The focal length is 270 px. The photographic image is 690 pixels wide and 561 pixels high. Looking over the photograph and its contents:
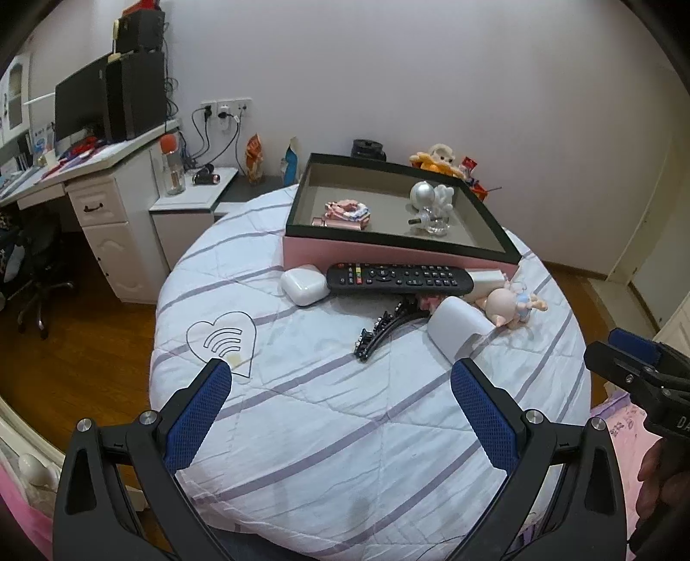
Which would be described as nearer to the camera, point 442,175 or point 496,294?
point 496,294

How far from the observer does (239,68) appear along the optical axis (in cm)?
80.6

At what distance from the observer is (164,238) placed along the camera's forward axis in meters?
0.959

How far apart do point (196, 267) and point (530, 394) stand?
14.96 inches

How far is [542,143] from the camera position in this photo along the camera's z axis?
3.298 ft

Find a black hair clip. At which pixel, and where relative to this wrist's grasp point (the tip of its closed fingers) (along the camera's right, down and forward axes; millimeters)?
(381, 329), offset (39, 6, 103)

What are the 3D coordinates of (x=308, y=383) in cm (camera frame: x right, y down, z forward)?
(-2.3, 7.8, 19.6)

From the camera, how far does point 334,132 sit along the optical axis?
105.9 centimetres

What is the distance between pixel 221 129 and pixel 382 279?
3.854 feet

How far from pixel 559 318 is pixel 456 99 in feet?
3.711

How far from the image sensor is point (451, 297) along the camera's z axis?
22.8 centimetres

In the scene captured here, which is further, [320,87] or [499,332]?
[320,87]

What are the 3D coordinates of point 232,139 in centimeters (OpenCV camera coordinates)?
(-48.9, -67.0, 103.5)

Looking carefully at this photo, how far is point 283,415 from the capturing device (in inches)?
6.86

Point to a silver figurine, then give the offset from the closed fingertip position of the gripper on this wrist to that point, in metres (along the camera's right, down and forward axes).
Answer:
[425, 195], offset (0.140, -0.175, 0.261)

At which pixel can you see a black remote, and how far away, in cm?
(398, 278), 25.2 cm

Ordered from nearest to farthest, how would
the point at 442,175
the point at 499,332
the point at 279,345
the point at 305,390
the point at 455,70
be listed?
the point at 305,390 < the point at 279,345 < the point at 499,332 < the point at 442,175 < the point at 455,70

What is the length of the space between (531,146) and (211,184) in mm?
1652

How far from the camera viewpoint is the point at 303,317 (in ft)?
0.793

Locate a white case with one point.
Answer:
(304,285)

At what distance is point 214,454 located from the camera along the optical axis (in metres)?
0.145
